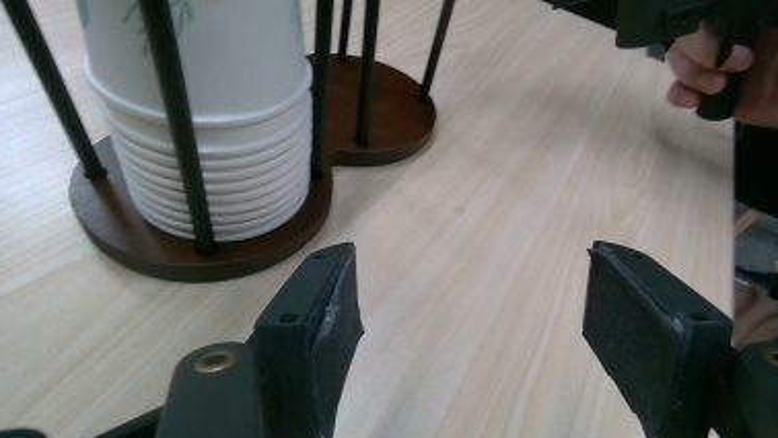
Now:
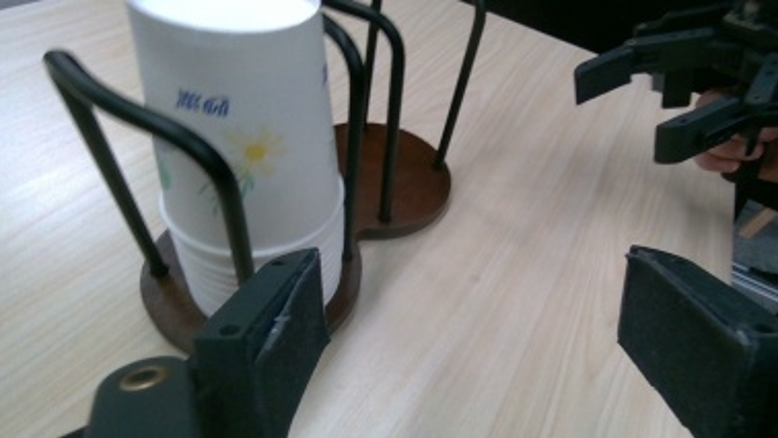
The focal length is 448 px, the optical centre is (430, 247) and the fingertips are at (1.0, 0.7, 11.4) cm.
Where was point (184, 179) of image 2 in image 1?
[103, 8]
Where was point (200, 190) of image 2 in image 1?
[122, 19]
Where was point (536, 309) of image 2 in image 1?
[526, 243]
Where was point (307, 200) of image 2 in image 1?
[260, 59]
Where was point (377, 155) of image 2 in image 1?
[353, 82]
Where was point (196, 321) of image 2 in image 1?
[132, 224]
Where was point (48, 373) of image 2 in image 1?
out of view
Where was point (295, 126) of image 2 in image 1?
out of view
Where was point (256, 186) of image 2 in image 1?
[195, 15]
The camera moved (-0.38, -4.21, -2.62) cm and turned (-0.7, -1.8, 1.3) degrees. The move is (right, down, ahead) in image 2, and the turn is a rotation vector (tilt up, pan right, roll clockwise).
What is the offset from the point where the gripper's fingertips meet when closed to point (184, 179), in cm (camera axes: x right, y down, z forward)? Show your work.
Match in image 1: (103, 8)
Lens distortion: small
With the camera's turn undone = (103, 8) rotated by (0.7, 1.8, -1.3) degrees = (117, 14)
Disparity in y = 14 - 179 = -165 px
Pixels from centre = 14 - 247 = -233 px
Depth = (focal length × move down - pixels from centre × move ahead) / disparity = (448 × (-4.21) - (-233) × (-2.62)) / (-165) = (-1886.08 - 610.46) / (-165) = -2496.54 / (-165) = 15.1 cm
Right of the camera = (x - centre x) × depth / focal length = (184 - 430) × 15.1 / 448 = -8.3 cm
Down from the camera = (y - centre y) × depth / focal length = (179 - 247) × 15.1 / 448 = -2.3 cm
From the fingertips = (right, down, depth) - fingertips = (-8.3, -2.3, 15.1) - (1.0, 0.7, 11.4) = (-9.3, -3.0, 3.7) cm
Between the fingers? no
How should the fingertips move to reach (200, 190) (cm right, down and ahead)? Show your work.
Match in image 1: (122, 19)
Lens distortion: small
With the camera's turn undone = (122, 19) rotated by (0.7, 1.8, -1.3) degrees = (135, 24)
Disparity in y = 24 - 190 = -166 px
Pixels from centre = 24 - 247 = -223 px
Depth = (focal length × move down - pixels from centre × move ahead) / disparity = (448 × (-4.21) - (-223) × (-2.62)) / (-166) = (-1886.08 - 584.26) / (-166) = -2470.34 / (-166) = 14.9 cm
Right of the camera = (x - centre x) × depth / focal length = (200 - 430) × 14.9 / 448 = -7.6 cm
Down from the camera = (y - centre y) × depth / focal length = (190 - 247) × 14.9 / 448 = -1.9 cm
From the fingertips = (right, down, depth) - fingertips = (-7.6, -1.9, 14.9) - (1.0, 0.7, 11.4) = (-8.6, -2.6, 3.5) cm
Between the fingers? no
